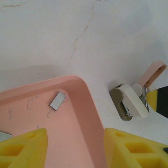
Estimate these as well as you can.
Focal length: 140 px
For alignment with the pink tray seen at x=91, y=105, what lateral step should the arm take?
(a) right: 2.1 cm (b) left: 2.1 cm

(a) right: 2.1 cm

which way to nudge the arm for the staples seen at x=58, y=101, left or right
(a) left (b) right

(a) left

Give me the depth of the pink tray seen at x=91, y=105.
(a) 17.7 cm (b) 37.7 cm (c) 8.3 cm

(a) 17.7 cm

find the forward offset of the staples seen at x=58, y=101 from the fingertips along the tool axis
(a) 18.8 cm (b) 9.4 cm (c) 37.7 cm

(b) 9.4 cm

